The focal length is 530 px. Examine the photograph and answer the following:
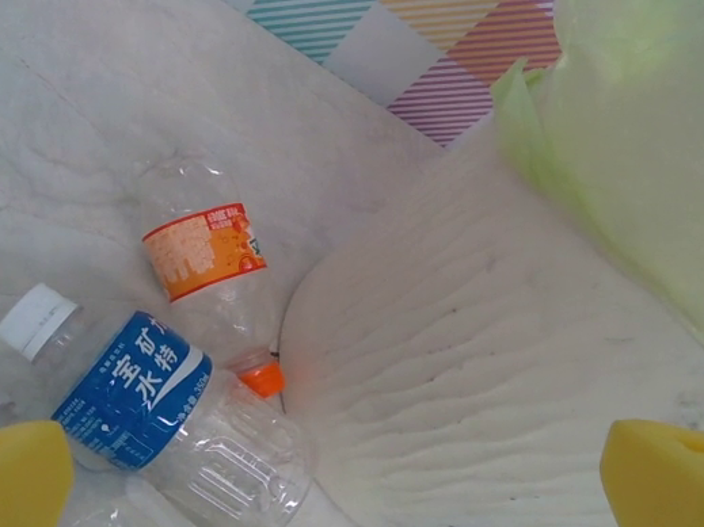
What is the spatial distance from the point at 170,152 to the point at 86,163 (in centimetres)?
5.9

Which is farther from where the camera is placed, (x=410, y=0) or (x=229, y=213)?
(x=410, y=0)

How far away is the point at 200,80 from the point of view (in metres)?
0.41

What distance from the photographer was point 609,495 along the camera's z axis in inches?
3.76

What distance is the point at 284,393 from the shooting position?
33.6 centimetres

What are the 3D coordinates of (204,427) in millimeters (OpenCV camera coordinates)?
(-67, 74, 240)

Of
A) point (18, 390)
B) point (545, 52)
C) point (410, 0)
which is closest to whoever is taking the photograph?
point (18, 390)

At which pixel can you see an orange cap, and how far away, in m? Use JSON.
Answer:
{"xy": [261, 378], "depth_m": 0.303}

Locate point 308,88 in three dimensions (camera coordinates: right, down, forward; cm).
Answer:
(-4.1, -16.3, 49.0)

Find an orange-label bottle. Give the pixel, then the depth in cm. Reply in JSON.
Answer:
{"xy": [206, 254], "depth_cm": 29.3}

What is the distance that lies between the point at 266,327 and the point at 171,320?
5.7 centimetres

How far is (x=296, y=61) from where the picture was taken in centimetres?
49.6

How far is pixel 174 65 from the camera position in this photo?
398mm

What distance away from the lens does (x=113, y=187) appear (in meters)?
0.33

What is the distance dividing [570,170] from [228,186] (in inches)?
7.82

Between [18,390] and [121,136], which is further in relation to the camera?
[121,136]

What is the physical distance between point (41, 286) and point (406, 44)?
1.328 ft

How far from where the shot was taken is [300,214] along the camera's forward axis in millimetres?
418

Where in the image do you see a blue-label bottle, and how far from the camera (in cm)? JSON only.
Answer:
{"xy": [156, 396], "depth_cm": 22.9}

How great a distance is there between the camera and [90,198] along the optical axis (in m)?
0.31
